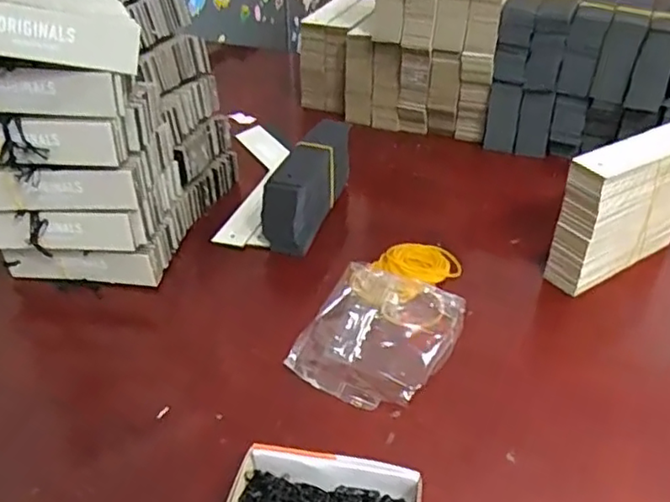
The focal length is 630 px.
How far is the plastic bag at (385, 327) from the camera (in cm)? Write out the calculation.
Endpoints: (412, 280), (350, 405)
True size ≈ 10.0 cm
Apparent size = √((412 − 350)² + (405 − 280)²) = 140 px
Distance = focal length × true size ÷ apparent size = 630 × 10.0 ÷ 140 = 45.0 cm
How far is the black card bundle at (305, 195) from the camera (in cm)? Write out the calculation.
Endpoints: (344, 123), (271, 249)
True size ≈ 13.6 cm
Apparent size = √((344 − 271)² + (249 − 123)²) = 146 px
Distance = focal length × true size ÷ apparent size = 630 × 13.6 ÷ 146 = 58.7 cm
